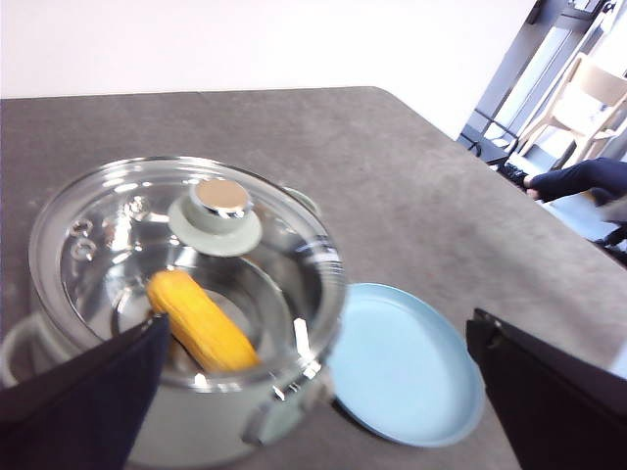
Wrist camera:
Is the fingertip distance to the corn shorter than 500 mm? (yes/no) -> Yes
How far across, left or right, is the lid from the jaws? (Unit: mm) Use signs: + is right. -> -161
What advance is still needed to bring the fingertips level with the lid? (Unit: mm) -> 271
